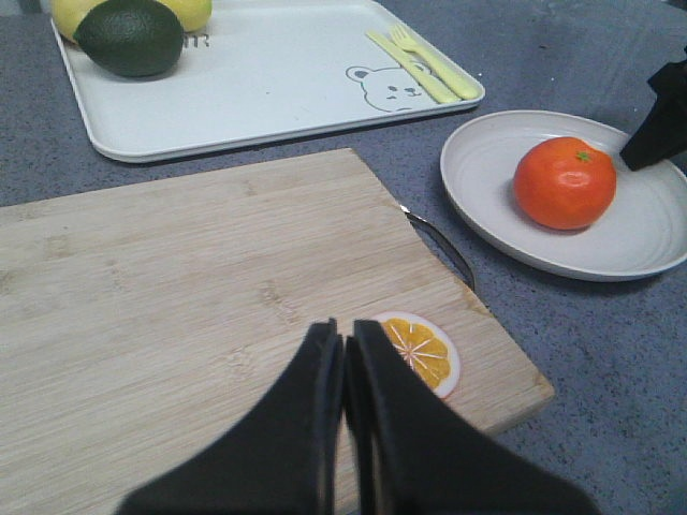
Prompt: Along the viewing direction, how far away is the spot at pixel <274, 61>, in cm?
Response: 54.7

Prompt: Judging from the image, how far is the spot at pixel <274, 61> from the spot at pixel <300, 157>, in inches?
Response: 7.3

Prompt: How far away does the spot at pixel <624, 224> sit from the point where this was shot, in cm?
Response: 43.0

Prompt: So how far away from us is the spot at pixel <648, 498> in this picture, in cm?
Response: 26.8

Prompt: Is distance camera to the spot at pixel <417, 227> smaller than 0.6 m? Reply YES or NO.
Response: YES

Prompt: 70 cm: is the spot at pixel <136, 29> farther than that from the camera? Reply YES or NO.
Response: NO

